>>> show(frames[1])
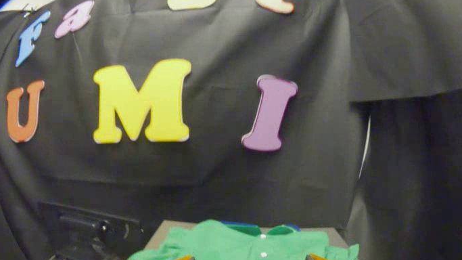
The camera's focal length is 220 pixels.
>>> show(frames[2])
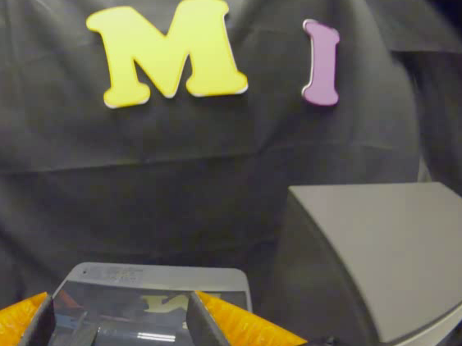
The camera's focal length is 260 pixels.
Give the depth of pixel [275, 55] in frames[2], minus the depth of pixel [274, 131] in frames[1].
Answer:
-17.5 cm
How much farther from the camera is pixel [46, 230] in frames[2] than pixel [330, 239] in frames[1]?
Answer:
25.7 cm
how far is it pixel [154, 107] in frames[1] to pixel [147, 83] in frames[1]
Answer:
10.3 cm
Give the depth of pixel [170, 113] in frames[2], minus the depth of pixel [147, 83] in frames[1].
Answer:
-15.3 cm
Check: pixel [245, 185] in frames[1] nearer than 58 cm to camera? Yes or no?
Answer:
No
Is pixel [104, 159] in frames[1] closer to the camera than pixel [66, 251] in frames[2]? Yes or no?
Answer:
No
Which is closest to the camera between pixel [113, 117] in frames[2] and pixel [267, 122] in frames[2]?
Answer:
Pixel [113, 117] in frames[2]
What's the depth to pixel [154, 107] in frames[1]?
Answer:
71.4 cm
